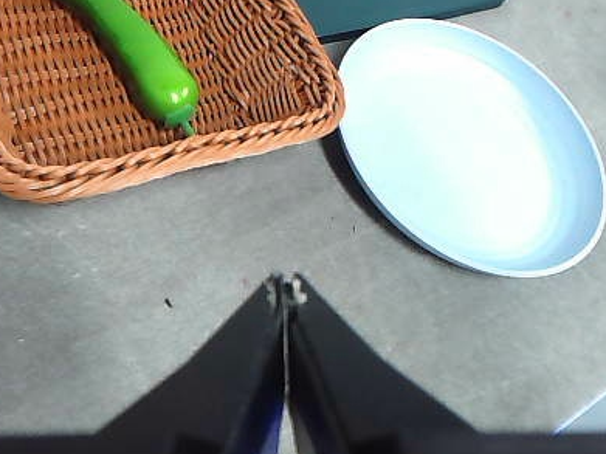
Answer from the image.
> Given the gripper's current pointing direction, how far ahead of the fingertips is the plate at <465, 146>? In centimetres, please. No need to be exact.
33 centimetres.
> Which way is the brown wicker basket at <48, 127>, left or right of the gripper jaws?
Left.
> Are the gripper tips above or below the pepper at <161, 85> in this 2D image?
Below.
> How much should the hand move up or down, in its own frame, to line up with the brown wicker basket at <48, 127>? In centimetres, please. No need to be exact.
Down: 4 centimetres.
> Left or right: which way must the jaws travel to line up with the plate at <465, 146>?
Right.
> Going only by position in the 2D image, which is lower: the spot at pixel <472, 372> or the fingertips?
The spot at pixel <472, 372>.
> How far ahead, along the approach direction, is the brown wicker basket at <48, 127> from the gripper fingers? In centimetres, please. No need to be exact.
23 centimetres.
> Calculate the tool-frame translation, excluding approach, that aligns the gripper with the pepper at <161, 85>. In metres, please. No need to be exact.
Left: 0.06 metres, then down: 0.02 metres.
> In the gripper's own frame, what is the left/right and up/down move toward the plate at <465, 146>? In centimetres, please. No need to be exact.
Right: 12 centimetres, then down: 9 centimetres.
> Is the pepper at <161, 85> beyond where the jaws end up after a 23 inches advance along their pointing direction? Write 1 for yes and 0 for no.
0
